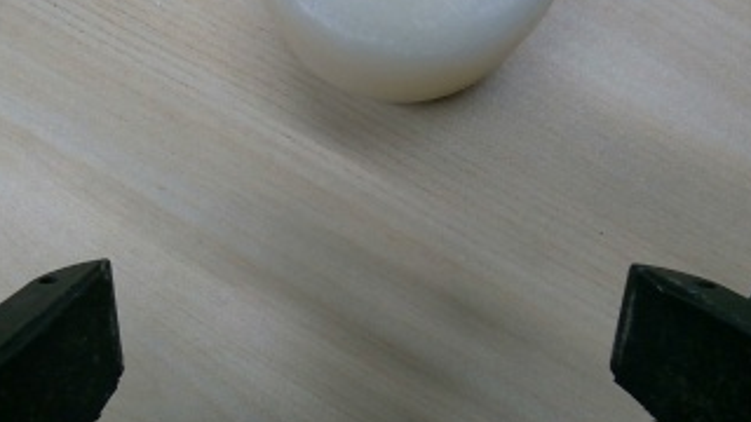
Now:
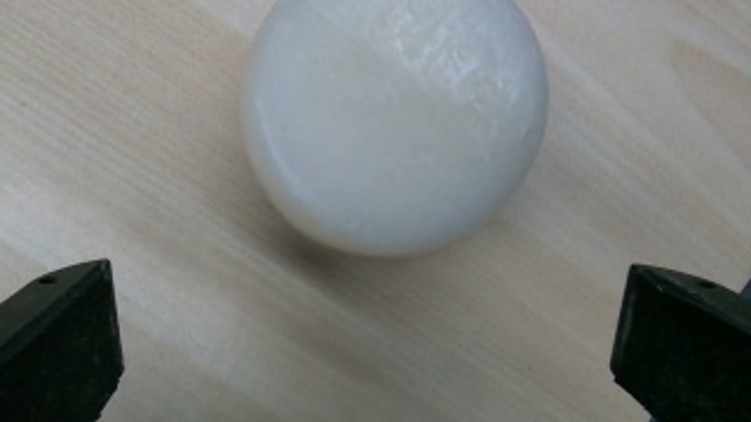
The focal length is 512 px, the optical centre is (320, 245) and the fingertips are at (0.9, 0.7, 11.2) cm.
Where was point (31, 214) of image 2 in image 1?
[70, 114]
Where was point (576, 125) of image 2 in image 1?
out of view
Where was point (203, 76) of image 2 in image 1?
out of view
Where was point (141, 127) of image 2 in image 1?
[166, 13]
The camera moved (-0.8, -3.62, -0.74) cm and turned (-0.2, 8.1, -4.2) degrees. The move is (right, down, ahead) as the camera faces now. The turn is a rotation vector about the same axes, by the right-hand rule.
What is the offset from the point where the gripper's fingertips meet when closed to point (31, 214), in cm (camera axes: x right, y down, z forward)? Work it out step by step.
Match in image 1: (70, 114)
Lens distortion: small
Corrected for the turn = (70, 114) rotated by (0.2, -8.1, 4.2) degrees = (-16, 79)
Disparity in y = 79 - 214 = -135 px
Pixels from centre = 79 - 245 = -166 px
Depth = (focal length · move down - pixels from centre · move ahead) / disparity = (512 · (-3.62) - (-166) · (-0.74)) / (-135) = (-1853.44 - 122.84) / (-135) = -1976.28 / (-135) = 14.6 cm
Right of the camera = (x - centre x) · depth / focal length = (31 - 320) · 14.6 / 512 = -8.2 cm
Down from the camera = (y - centre y) · depth / focal length = (214 - 245) · 14.6 / 512 = -0.9 cm
From the fingertips = (right, down, depth) - fingertips = (-8.2, -0.9, 14.6) - (0.9, 0.7, 11.2) = (-9.1, -1.6, 3.4) cm
Between the fingers? no
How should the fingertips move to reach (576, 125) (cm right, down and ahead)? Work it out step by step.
Match in image 1: out of view, so can't triangulate
Estimated depth ≈ 14.5 cm
Right of the camera = (x - centre x) · depth / focal length = (576 - 320) · 14.5 / 512 = 7.2 cm
Down from the camera = (y - centre y) · depth / focal length = (125 - 245) · 14.5 / 512 = -3.4 cm
From the fingertips = (right, down, depth) - fingertips = (7.2, -3.4, 14.5) - (0.9, 0.7, 11.2) = (6.3, -4.1, 3.3) cm
Between the fingers? no
